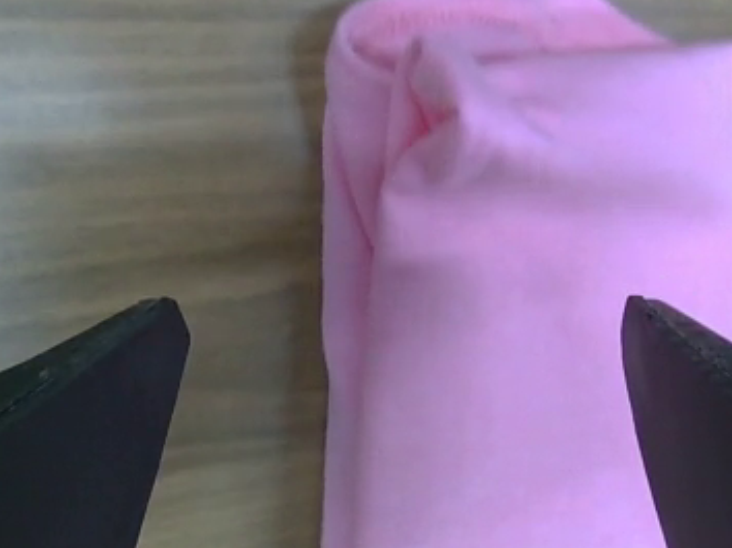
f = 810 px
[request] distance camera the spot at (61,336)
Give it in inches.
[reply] 7.6 in.
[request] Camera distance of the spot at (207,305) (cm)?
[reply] 20.0 cm.
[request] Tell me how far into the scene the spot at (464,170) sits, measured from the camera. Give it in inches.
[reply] 7.1 in.
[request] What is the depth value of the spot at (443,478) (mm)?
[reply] 198 mm.
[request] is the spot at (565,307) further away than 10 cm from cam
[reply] Yes.
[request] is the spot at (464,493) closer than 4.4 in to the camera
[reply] No.
